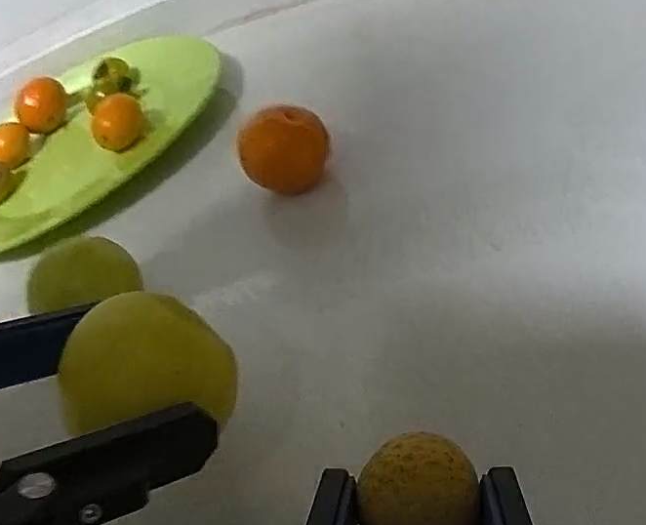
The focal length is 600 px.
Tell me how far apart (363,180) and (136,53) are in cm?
25.6

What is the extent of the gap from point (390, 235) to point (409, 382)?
71mm

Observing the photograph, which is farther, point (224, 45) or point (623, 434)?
point (224, 45)

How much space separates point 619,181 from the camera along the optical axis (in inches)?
9.18

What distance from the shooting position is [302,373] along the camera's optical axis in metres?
0.21

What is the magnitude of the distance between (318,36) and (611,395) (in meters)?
0.32

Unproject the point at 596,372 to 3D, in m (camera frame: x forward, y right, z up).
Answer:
(0.176, 0.087, -0.035)

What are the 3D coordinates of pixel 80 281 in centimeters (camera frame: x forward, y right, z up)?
(21.1, -9.0, -0.5)

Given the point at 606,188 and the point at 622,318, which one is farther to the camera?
the point at 606,188

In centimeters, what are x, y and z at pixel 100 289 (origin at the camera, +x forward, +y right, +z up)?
(21.2, -8.2, -0.8)

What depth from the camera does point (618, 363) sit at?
0.18m

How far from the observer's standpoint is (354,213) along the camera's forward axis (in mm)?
259

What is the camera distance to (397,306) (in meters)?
0.22

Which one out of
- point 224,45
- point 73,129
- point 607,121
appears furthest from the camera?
point 224,45

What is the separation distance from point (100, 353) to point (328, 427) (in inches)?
3.27

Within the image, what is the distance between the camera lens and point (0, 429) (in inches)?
9.02

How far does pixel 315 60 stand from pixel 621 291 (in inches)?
10.02

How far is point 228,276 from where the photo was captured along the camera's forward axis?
0.25 meters

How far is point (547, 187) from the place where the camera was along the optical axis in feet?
0.79

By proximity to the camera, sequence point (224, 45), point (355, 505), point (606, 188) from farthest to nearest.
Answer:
point (224, 45) > point (606, 188) > point (355, 505)

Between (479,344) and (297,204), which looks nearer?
(479,344)

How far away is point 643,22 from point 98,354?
0.37m

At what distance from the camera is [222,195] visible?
0.29 metres
